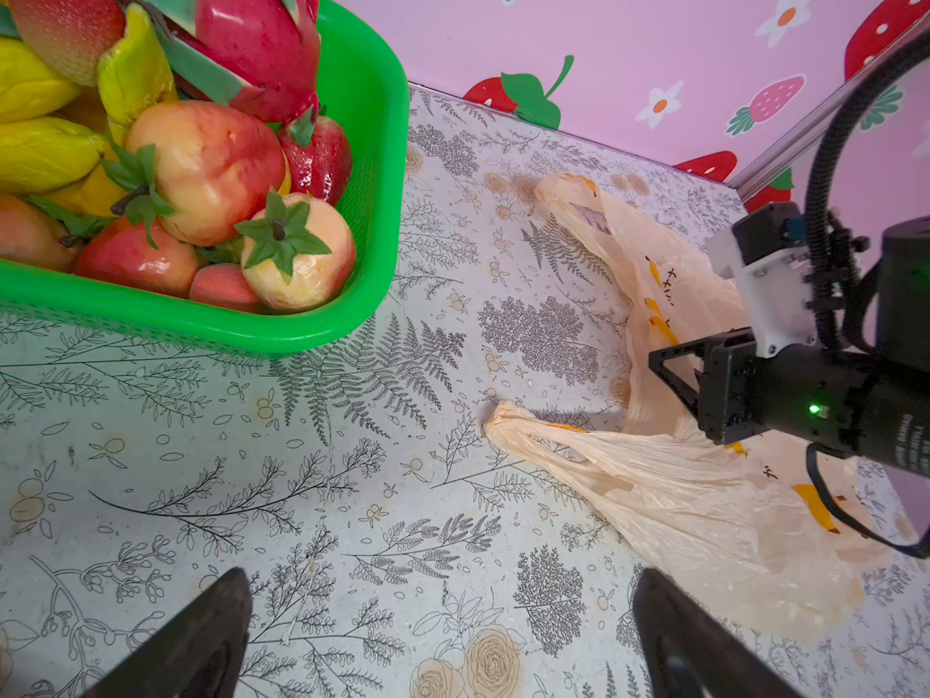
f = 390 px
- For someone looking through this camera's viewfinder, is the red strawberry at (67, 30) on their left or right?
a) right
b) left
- b)
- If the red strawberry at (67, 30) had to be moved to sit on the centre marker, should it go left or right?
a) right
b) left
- a)
